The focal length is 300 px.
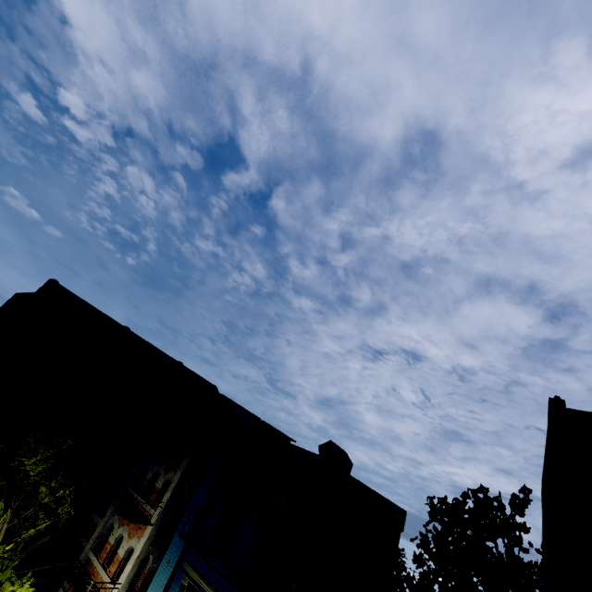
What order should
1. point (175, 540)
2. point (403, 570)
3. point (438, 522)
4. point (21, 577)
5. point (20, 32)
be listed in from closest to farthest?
point (438, 522), point (403, 570), point (175, 540), point (21, 577), point (20, 32)

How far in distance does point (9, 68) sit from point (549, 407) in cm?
11942

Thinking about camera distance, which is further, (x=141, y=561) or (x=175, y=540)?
(x=141, y=561)

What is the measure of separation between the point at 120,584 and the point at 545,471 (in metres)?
15.7

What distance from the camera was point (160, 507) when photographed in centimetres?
1209

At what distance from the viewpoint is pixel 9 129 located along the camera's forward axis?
79750 millimetres

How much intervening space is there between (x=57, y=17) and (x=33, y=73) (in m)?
15.1

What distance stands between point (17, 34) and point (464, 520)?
390 ft

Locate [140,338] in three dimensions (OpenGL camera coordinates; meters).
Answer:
(-11.20, -3.02, -21.27)

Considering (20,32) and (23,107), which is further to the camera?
(23,107)

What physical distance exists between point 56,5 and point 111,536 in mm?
114533

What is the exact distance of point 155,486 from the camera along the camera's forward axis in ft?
43.4

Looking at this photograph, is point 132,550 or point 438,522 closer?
point 438,522

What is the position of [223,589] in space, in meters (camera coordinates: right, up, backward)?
(-2.26, -9.15, -9.23)

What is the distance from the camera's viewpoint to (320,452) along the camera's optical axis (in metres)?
9.49

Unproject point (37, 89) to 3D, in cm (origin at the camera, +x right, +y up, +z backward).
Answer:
(-6949, 5557, -7956)

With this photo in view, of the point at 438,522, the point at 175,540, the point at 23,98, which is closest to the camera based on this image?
the point at 438,522

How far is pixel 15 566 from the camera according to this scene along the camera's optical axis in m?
12.1

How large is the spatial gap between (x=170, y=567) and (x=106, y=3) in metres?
118

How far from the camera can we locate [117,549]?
1235cm

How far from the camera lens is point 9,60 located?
7375 centimetres

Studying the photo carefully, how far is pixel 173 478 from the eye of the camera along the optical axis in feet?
42.6

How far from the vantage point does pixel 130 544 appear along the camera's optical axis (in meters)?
12.0
